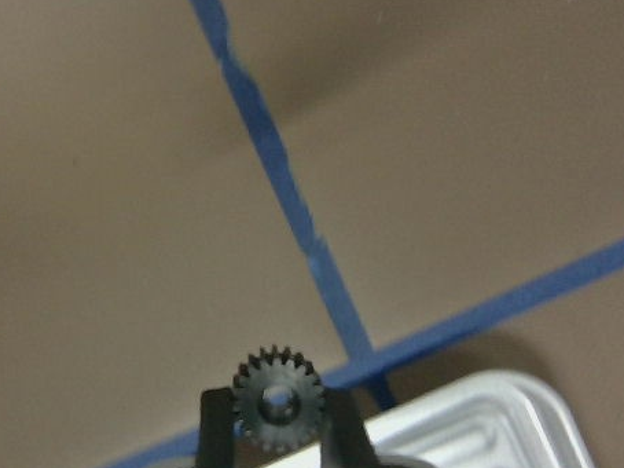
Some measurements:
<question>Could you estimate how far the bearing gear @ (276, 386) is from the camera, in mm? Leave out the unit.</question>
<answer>147</answer>
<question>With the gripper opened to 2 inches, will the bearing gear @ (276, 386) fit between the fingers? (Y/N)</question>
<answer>Y</answer>
